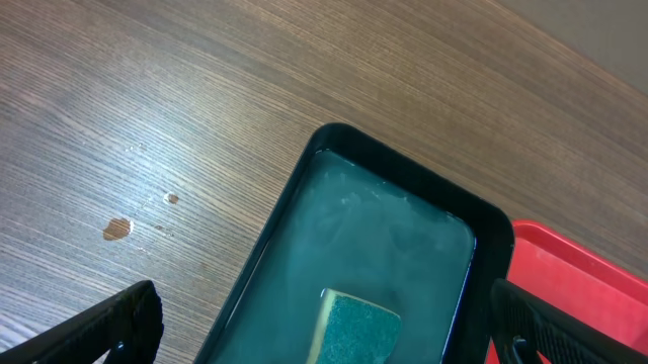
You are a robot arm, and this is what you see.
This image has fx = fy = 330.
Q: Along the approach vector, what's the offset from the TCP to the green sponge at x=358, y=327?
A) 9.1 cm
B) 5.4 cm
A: A) 9.1 cm
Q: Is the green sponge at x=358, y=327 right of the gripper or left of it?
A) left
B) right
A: B) right
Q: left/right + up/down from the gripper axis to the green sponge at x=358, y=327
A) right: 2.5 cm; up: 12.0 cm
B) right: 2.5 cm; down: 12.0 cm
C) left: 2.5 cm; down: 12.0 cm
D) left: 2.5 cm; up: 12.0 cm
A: B) right: 2.5 cm; down: 12.0 cm
